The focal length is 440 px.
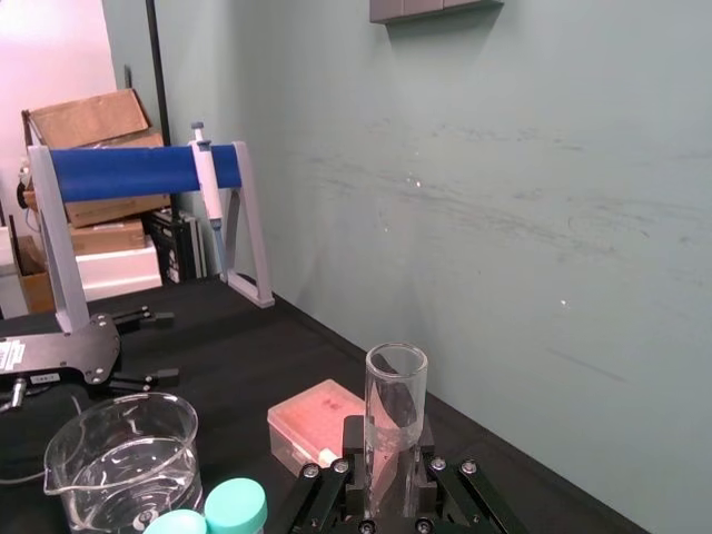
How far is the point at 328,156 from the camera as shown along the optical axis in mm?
1057

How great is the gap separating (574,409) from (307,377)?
17.54 inches

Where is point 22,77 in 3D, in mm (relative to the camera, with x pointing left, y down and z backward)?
(1667, -973, -2146)

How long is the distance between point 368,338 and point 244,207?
501mm

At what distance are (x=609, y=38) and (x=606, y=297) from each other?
34.8 cm

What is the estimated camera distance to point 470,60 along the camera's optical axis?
71.5cm

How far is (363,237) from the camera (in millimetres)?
1023

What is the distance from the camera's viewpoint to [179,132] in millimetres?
1778

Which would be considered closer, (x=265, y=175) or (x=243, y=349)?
(x=243, y=349)

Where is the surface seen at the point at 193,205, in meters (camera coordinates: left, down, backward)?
(0.694, -0.286, -1.811)

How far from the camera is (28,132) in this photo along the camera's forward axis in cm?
164.1

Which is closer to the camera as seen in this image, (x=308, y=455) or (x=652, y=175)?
(x=308, y=455)

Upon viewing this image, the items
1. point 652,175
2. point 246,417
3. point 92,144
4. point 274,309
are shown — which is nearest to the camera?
point 246,417

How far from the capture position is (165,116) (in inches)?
42.16

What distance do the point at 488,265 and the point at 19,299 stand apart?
3.978ft

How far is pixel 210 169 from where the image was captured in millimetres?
664

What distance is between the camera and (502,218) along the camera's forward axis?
2.407 ft

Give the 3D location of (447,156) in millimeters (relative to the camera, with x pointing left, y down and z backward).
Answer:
(-158, -213, -791)

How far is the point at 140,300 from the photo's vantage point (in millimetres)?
782

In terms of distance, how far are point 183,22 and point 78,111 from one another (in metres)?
0.502

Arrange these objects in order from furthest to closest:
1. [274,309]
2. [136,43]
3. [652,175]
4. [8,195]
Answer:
1. [8,195]
2. [136,43]
3. [274,309]
4. [652,175]

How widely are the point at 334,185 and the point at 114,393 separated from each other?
0.763 m
